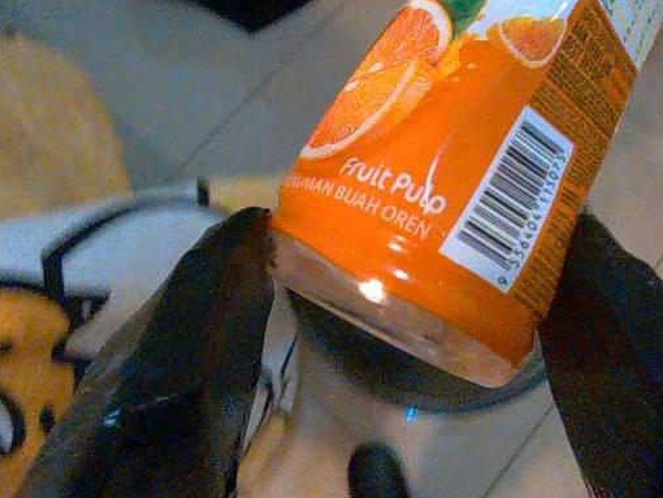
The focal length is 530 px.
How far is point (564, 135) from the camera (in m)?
0.087
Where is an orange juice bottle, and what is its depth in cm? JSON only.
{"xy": [525, 95], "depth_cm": 8.5}
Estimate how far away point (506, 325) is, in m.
0.076
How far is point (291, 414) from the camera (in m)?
0.618
